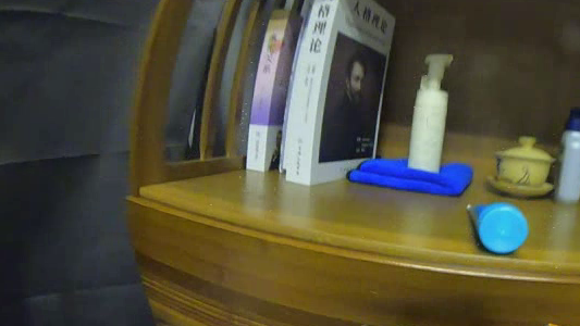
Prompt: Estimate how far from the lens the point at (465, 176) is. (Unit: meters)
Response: Roughly 0.419 m from the viewpoint.

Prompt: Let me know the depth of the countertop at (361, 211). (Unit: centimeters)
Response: That's 29.3 cm.

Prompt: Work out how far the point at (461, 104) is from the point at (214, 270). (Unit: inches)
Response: Just about 17.8 in.

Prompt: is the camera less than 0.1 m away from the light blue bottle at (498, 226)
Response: No.

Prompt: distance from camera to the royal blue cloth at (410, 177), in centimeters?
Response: 39.5 cm from the camera.

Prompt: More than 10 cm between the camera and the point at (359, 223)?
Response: Yes.

